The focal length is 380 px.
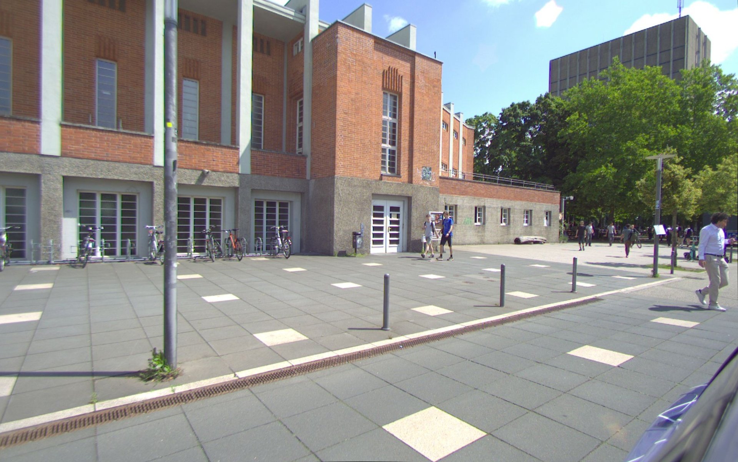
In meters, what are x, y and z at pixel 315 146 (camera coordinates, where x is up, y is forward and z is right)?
(3.33, 16.44, -2.10)

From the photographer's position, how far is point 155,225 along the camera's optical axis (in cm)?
1225

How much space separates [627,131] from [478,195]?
22.4m

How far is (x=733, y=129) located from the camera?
39875 mm

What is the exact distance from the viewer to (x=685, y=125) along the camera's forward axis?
3591 centimetres

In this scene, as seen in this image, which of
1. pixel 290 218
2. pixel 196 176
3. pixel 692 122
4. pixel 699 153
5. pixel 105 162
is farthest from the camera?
pixel 692 122

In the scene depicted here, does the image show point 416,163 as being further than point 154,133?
Yes

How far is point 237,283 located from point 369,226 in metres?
8.11

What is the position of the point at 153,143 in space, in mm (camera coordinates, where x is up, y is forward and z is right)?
(2751, 13116, -7223)

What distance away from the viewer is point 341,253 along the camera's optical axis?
1532 cm

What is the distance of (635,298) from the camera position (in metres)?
8.45

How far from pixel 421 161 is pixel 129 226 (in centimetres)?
1222

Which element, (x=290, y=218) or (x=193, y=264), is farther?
(x=290, y=218)

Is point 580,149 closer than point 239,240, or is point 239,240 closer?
point 239,240

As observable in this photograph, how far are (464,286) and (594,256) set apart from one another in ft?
43.0

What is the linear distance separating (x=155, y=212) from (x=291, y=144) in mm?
7335

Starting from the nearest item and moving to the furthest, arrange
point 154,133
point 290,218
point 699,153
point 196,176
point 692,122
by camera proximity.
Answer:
1. point 154,133
2. point 196,176
3. point 290,218
4. point 699,153
5. point 692,122

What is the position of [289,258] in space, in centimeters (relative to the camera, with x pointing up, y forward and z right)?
(-112, 1385, -270)

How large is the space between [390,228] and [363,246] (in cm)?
507

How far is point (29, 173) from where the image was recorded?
1129 centimetres

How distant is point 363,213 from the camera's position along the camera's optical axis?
16.0 metres

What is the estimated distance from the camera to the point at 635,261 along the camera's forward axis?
55.4 feet

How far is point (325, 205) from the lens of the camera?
15649 millimetres
